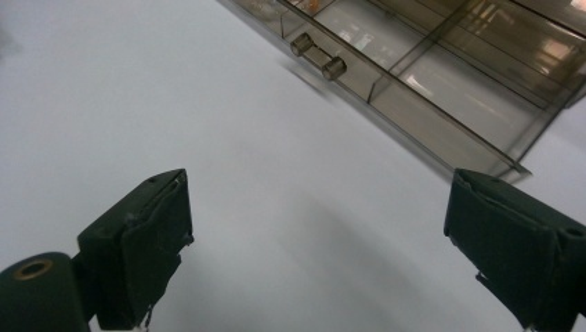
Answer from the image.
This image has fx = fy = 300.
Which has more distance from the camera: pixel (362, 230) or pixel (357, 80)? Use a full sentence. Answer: When pixel (357, 80) and pixel (362, 230) are compared by camera distance, the farther is pixel (357, 80).
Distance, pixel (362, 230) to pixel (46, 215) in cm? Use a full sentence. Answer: The straight-line distance between pixel (362, 230) and pixel (46, 215) is 15.6 centimetres.
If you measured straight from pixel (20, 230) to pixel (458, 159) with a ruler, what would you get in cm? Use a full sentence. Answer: From pixel (20, 230) to pixel (458, 159) it is 21.7 centimetres.
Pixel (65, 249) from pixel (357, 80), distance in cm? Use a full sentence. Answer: Between pixel (65, 249) and pixel (357, 80), the distance is 16.8 centimetres.
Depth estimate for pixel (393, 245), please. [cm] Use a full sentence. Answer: The estimated depth of pixel (393, 245) from the camera is 13.9 centimetres.
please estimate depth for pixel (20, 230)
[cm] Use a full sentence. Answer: The image puts pixel (20, 230) at a depth of 14.5 centimetres.
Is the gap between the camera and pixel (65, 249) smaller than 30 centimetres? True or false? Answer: true
